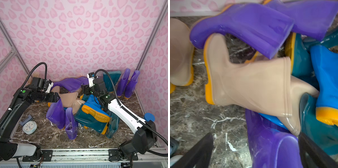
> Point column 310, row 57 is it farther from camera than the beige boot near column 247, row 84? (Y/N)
Y.
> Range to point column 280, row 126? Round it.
32 cm.
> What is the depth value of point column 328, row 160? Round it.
6 cm.
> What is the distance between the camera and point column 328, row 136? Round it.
30 cm.
